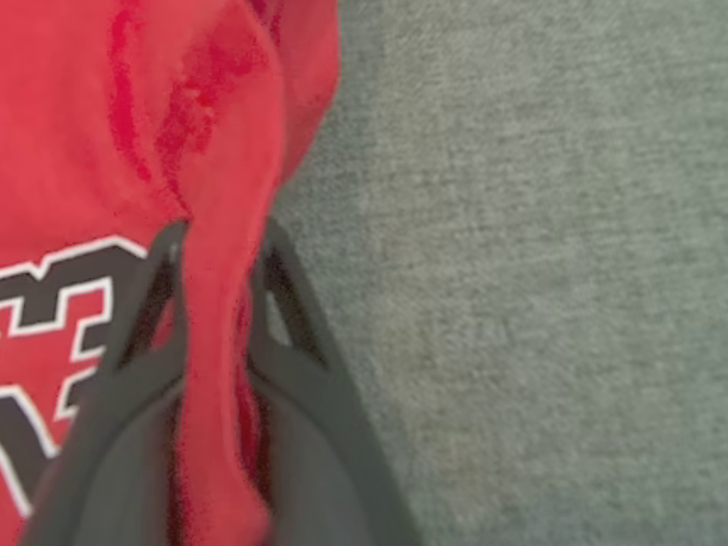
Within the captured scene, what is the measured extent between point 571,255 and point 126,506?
7.3cm

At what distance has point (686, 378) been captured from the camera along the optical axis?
115mm

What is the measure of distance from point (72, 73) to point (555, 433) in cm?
7.9

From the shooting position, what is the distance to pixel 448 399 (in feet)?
0.38

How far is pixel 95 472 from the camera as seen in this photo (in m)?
0.07

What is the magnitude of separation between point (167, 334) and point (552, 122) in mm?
66

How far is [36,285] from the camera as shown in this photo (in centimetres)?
10.3

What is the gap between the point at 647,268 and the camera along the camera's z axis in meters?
0.12

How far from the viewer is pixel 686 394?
11.5 cm

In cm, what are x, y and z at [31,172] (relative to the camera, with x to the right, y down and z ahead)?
(-4.5, -1.3, 10.7)

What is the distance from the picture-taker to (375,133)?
0.12 m

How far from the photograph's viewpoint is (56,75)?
11.1 cm

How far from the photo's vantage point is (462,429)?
0.11 meters

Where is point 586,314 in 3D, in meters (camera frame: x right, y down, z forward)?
(0.028, 0.005, 0.117)

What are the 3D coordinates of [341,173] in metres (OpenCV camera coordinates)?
(-0.003, -0.014, 0.123)
